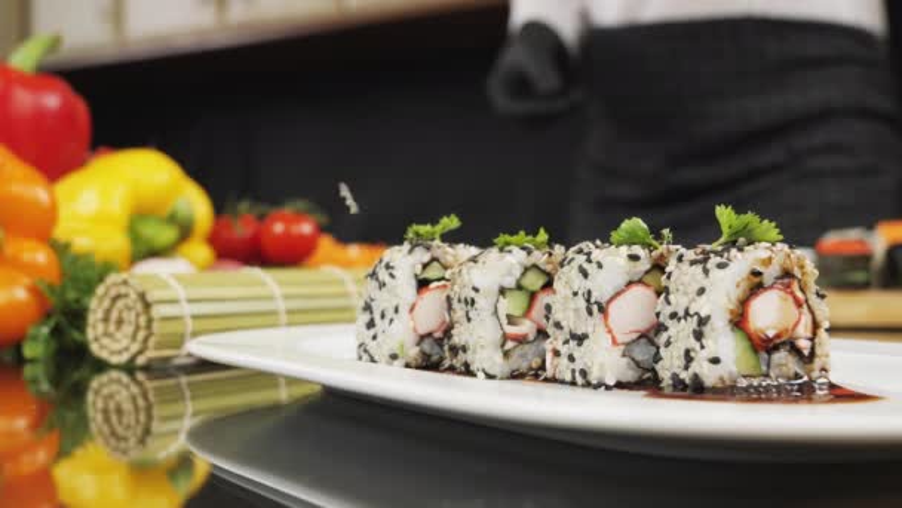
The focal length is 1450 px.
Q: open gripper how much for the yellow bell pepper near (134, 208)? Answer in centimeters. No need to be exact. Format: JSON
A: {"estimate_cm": 9}
